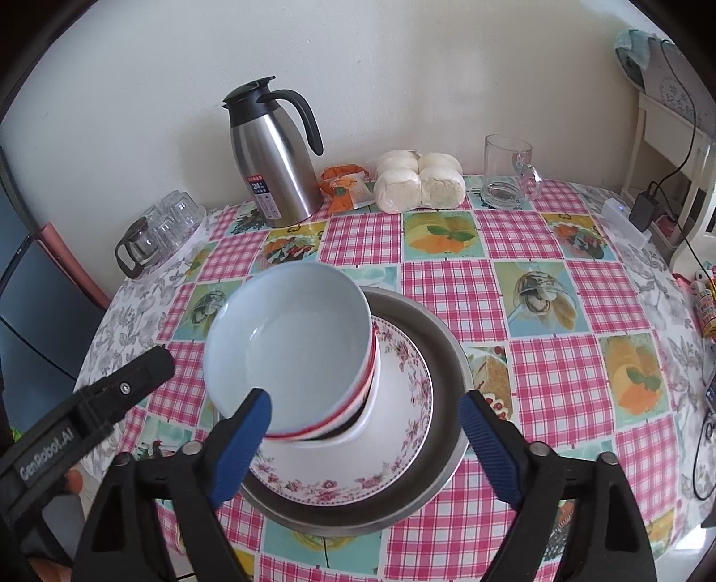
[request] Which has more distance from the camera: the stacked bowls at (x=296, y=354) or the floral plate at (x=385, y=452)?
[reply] the floral plate
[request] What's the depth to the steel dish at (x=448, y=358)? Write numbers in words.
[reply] twenty-two centimetres
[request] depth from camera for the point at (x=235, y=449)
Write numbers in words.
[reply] seven centimetres
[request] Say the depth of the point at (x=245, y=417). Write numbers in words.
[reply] nine centimetres
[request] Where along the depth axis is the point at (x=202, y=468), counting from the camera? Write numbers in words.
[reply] six centimetres
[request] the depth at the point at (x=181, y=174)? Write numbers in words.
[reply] fifty-five centimetres
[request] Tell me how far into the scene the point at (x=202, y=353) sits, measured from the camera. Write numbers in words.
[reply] thirty-five centimetres
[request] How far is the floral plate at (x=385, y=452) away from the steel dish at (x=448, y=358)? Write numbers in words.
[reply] nine centimetres
